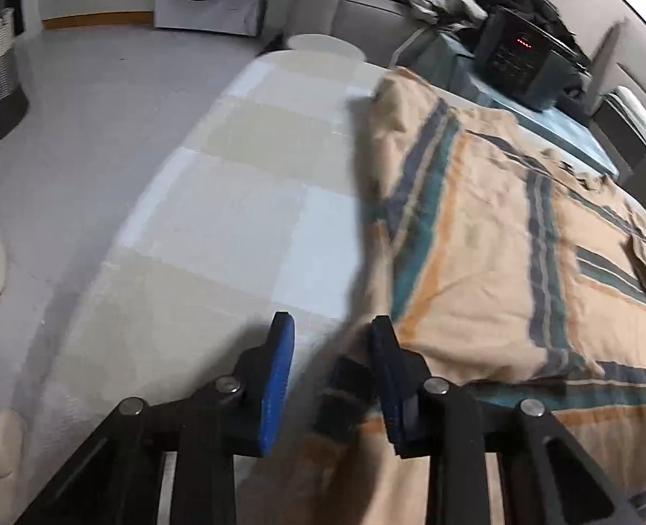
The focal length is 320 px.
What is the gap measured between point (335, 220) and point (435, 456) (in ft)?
0.473

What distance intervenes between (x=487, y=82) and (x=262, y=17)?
1.286 meters

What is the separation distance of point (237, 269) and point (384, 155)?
0.124 metres

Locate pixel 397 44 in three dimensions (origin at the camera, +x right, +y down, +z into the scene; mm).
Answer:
(327, -962, 1175)

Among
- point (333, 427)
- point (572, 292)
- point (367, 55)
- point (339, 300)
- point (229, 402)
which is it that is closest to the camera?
point (229, 402)

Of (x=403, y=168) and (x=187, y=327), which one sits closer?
(x=187, y=327)

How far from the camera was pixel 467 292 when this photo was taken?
17.5 cm

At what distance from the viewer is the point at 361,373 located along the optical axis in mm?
134

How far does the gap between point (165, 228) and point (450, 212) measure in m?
0.179

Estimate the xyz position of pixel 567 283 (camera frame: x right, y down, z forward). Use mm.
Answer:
(201, 21, 211)

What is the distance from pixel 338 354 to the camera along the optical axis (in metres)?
0.142

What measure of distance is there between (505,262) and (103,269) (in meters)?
0.246

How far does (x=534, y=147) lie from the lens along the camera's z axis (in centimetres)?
32.3

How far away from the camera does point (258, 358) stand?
0.305 ft

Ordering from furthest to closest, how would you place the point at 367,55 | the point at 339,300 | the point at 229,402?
the point at 367,55
the point at 339,300
the point at 229,402

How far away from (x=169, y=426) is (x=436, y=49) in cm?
137.1

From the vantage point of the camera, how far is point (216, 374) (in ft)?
0.421

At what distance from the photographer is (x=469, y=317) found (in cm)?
16.3

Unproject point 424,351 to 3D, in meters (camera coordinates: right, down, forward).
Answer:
(0.048, 0.043, 0.145)

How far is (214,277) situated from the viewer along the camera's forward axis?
15.1 centimetres

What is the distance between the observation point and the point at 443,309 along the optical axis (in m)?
0.163

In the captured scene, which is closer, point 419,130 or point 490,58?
point 419,130
